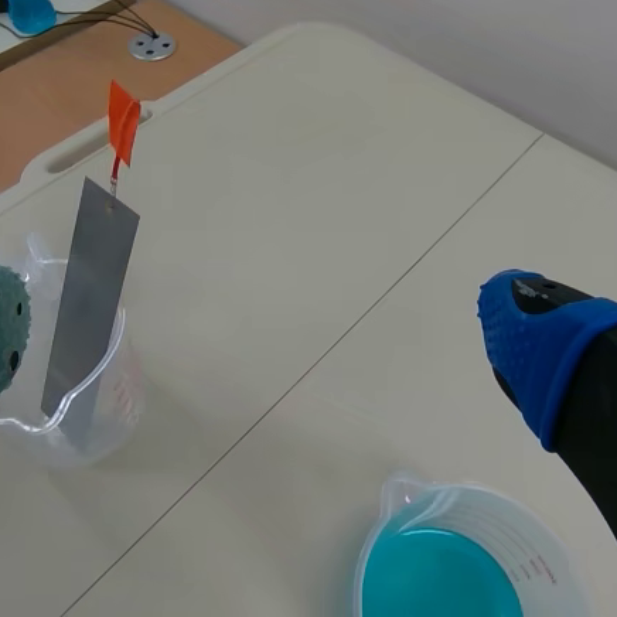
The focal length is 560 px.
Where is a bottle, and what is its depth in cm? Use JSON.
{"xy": [31, 12], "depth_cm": 86.5}
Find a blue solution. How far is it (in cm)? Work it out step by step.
Position in the image: (425, 571)
Edges: (365, 572), (503, 572)
Apparent size = 503 - 365 = 138 px
Actual size ~ 6.8 cm
Depth = focal length * actual size / apparent size = 560 * 6.8 / 138 = 27.6 cm
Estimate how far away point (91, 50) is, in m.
0.872
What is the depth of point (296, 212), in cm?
42.5
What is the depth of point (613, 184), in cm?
44.8
